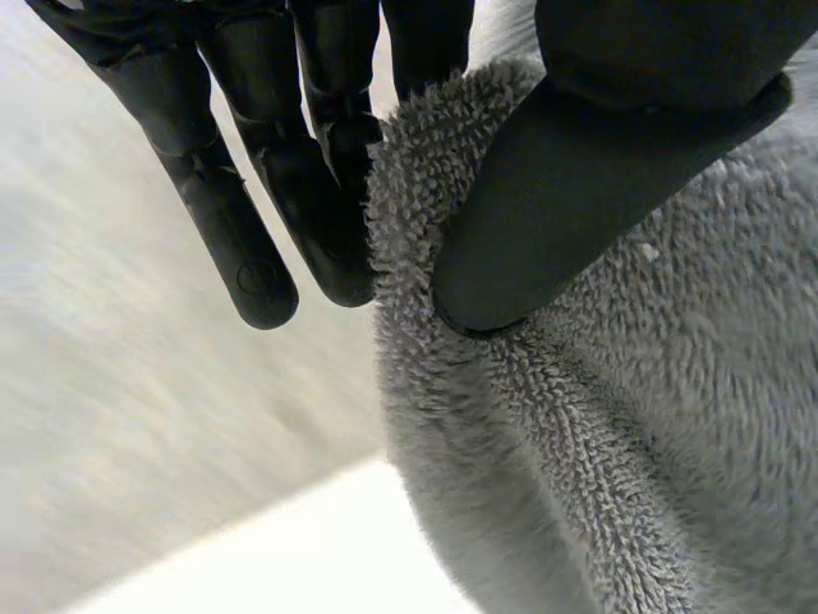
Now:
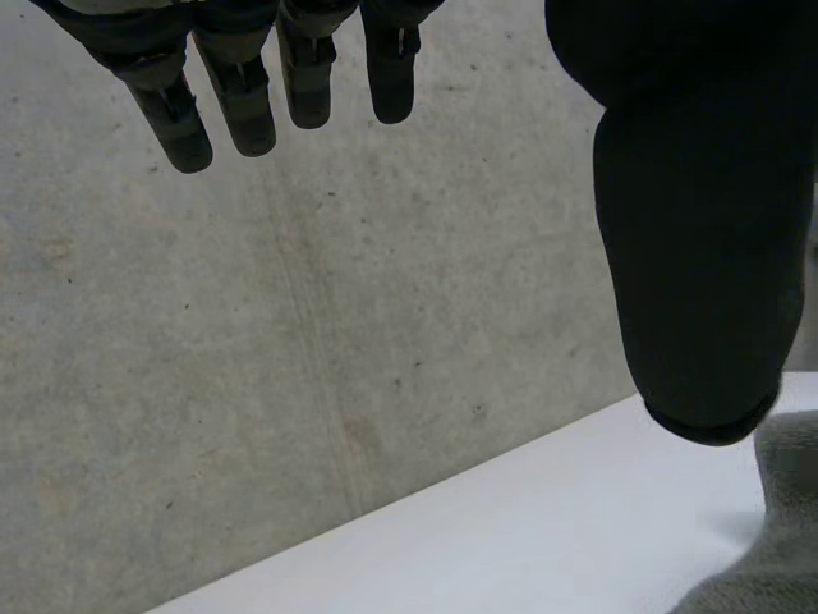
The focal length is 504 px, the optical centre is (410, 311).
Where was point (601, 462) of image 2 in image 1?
out of view
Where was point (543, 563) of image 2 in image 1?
out of view
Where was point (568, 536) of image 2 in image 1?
out of view
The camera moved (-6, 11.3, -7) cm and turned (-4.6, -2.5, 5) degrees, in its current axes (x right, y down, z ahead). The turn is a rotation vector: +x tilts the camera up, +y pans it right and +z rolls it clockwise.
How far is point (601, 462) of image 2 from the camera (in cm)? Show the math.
Same point in image 1: out of view, so can't triangulate
Estimated depth ≈ 43.5 cm
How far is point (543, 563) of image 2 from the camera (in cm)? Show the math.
Same point in image 1: out of view, so can't triangulate
Estimated depth ≈ 34.0 cm
